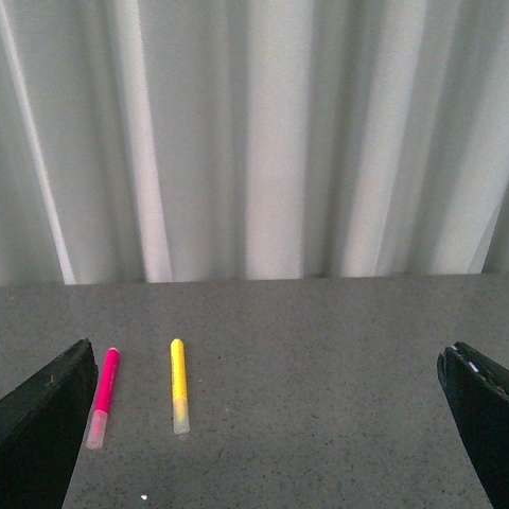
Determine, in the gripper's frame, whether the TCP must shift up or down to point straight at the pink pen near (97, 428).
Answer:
down
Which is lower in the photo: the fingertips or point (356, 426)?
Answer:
point (356, 426)
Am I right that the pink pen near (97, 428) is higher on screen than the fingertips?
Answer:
no
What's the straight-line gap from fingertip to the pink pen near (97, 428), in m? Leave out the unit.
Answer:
0.373
